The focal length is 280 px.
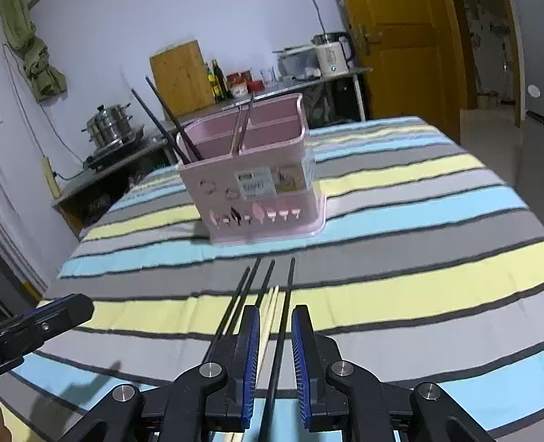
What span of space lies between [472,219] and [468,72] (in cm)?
339.3

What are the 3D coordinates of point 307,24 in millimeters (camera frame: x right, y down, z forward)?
(225, -1285, 1515)

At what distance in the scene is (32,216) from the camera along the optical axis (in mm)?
1014

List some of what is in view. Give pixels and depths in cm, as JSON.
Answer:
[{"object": "striped tablecloth", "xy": [436, 257], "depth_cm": 22.8}, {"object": "kettle", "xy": [333, 56], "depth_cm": 125.1}, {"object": "pink utensil holder", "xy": [257, 183], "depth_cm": 29.2}]

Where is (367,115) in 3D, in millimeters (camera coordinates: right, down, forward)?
(567, -640, 1561)

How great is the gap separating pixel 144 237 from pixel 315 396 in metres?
0.422

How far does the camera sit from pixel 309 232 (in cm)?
31.4

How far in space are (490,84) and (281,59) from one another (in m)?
2.921

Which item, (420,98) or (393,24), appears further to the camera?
(420,98)

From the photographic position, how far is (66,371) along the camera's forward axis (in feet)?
0.755

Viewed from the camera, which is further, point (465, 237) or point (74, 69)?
point (74, 69)

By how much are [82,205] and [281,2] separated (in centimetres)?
173.2

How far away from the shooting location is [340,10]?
1499 millimetres

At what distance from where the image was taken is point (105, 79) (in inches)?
54.54

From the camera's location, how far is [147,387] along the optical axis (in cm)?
20.1

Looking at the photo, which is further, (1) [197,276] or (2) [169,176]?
(2) [169,176]

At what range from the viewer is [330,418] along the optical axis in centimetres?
6.0

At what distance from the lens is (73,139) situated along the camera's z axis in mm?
1466
